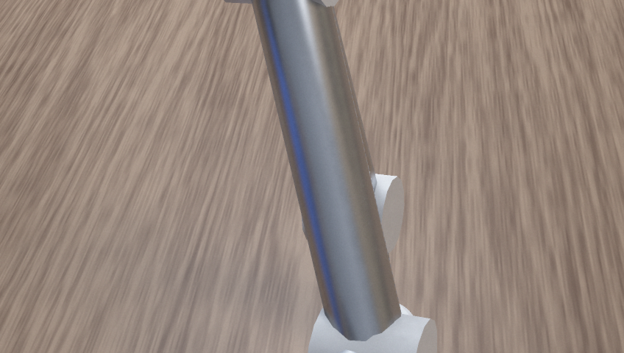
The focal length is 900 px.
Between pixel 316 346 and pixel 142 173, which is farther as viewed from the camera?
pixel 142 173

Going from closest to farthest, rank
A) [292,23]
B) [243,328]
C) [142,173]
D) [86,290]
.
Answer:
[292,23] → [243,328] → [86,290] → [142,173]

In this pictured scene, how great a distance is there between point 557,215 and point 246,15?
588 millimetres

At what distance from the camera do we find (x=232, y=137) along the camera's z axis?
1.033 meters

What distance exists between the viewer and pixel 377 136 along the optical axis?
0.994 m

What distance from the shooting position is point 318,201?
0.481m

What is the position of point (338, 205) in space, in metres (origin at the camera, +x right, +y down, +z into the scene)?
(0.014, 0.015, 0.479)

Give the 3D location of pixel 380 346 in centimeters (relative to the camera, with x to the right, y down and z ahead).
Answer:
(3.7, 9.1, 48.2)

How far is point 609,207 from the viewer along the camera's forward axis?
851 millimetres

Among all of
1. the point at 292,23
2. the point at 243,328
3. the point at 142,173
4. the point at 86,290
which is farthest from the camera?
the point at 142,173

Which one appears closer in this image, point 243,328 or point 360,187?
point 360,187

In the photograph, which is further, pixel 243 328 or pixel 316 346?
pixel 243 328

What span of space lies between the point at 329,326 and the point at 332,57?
0.483 feet

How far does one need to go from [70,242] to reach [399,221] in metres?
0.415

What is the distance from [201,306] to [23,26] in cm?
70.1

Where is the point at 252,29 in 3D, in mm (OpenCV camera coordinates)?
(-82, -202, 1230)

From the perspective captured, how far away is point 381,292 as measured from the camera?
48.7cm

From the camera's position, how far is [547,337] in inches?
29.19

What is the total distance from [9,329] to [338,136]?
1.637 ft

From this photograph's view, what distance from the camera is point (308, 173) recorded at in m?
0.480

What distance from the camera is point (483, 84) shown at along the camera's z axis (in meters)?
1.043

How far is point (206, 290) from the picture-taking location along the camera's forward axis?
843 millimetres

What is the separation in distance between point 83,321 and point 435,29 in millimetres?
587
